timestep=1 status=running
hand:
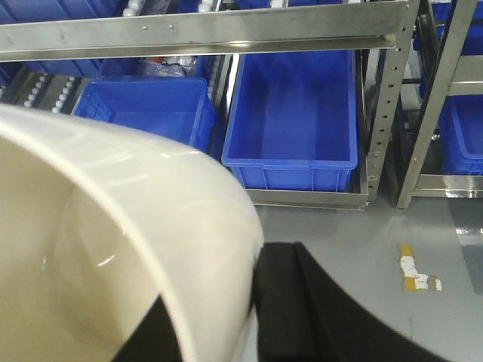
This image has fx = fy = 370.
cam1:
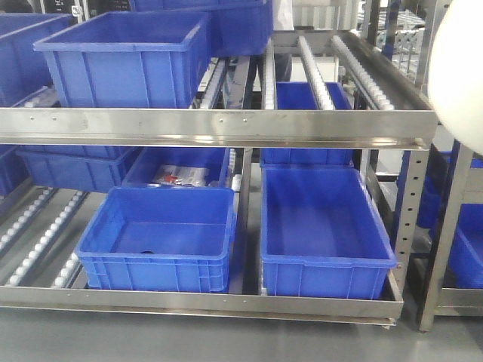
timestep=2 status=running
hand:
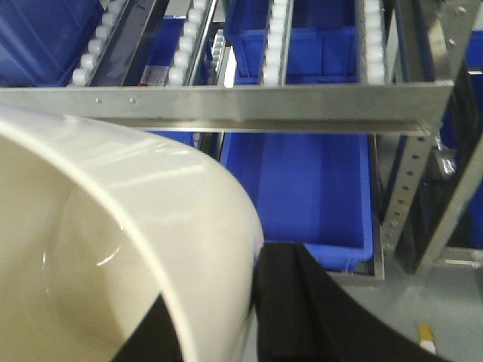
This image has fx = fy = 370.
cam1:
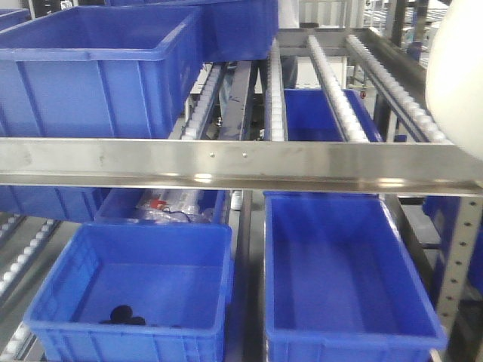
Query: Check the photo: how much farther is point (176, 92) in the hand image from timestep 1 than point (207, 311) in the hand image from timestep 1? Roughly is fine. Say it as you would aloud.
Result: One hundred thirteen centimetres.
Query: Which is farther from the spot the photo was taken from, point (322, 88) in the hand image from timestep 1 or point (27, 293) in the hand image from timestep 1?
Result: Point (322, 88) in the hand image from timestep 1.
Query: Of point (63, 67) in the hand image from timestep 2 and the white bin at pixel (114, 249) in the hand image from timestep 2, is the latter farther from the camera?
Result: No.
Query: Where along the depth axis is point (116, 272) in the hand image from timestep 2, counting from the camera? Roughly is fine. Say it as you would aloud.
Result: Eighteen centimetres.
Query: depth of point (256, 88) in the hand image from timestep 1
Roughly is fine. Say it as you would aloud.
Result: One hundred twenty-seven centimetres.
